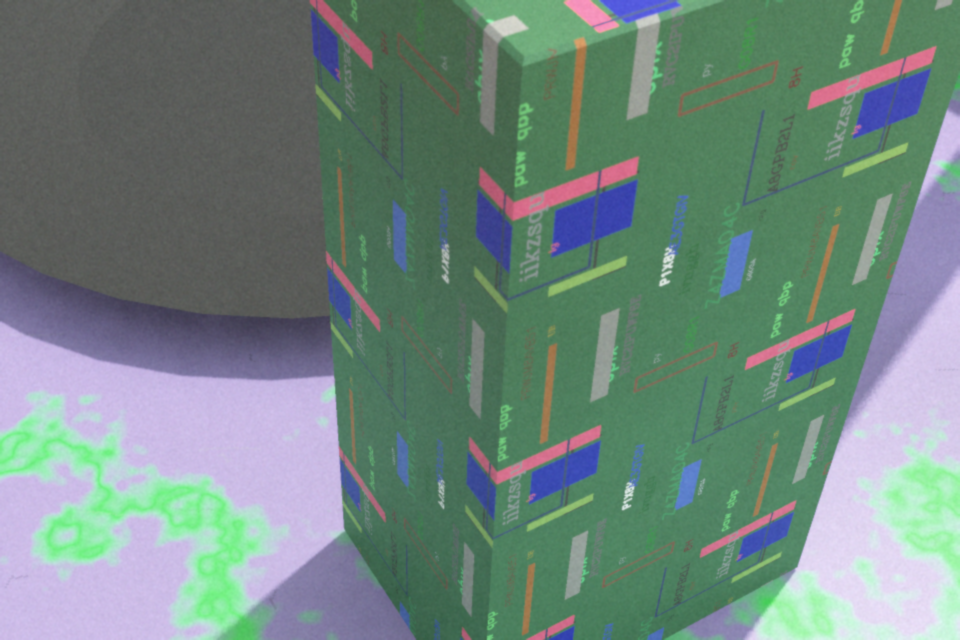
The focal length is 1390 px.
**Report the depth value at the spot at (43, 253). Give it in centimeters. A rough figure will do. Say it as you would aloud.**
thirty-eight centimetres

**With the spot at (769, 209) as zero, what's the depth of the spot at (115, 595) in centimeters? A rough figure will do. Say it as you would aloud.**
nine centimetres

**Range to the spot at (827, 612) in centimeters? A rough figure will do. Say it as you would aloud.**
thirty-two centimetres

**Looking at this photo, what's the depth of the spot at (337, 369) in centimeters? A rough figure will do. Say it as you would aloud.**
twenty-nine centimetres

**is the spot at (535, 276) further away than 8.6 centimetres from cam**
yes

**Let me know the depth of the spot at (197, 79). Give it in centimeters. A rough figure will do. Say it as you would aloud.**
forty-six centimetres

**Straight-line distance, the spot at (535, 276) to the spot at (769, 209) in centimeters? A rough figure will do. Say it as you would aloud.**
five centimetres

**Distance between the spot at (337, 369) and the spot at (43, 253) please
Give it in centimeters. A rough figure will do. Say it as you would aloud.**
thirteen centimetres

